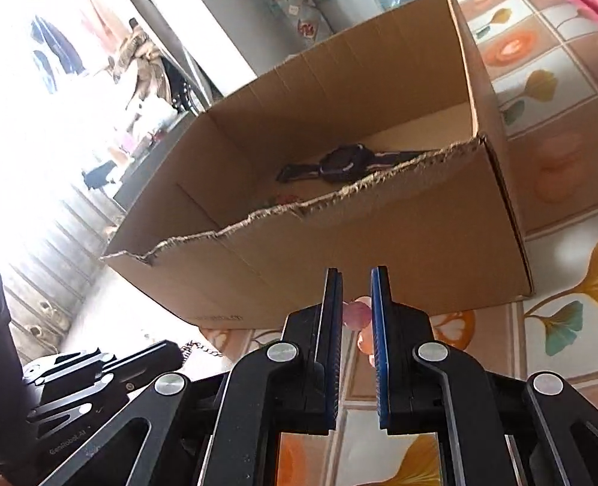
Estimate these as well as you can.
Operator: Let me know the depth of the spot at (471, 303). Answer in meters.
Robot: Roughly 0.181 m.
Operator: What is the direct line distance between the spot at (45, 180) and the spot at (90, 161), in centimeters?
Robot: Straight line: 39.1 cm.
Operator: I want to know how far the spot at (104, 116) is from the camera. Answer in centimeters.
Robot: Around 241.2 cm.
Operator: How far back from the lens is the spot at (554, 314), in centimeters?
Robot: Around 15.2 cm.
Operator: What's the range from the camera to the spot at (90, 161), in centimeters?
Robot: It's 234.5 cm away.
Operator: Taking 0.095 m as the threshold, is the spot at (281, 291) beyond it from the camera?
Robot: yes
